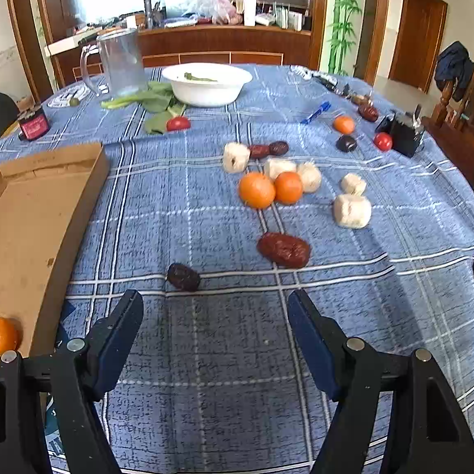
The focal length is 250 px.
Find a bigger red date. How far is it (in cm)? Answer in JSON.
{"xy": [283, 250], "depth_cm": 19.3}
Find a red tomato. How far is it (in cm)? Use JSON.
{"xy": [382, 141], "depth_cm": 30.4}
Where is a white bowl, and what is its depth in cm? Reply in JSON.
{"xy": [207, 84], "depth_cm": 32.9}
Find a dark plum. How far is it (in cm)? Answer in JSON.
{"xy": [346, 143], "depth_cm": 30.0}
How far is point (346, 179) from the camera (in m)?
0.251
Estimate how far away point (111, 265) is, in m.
0.209
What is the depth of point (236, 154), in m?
0.267
